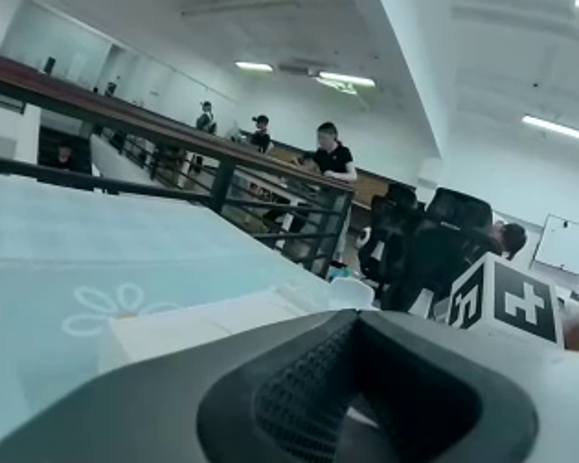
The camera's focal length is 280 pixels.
The real-world distance between the spot at 306,72 and the spot at 350,74 is approximately 3.2 ft.
The z-distance from the camera to the spot at 372,103 is 17.1 ft.
The camera is separated from the spot at 331,2 by 10.5 ft.
Between the spot at 306,72 and the spot at 313,201, the object deeper in the scene is the spot at 306,72.
The spot at 449,87 and the spot at 313,201 are 10.4 ft apart.
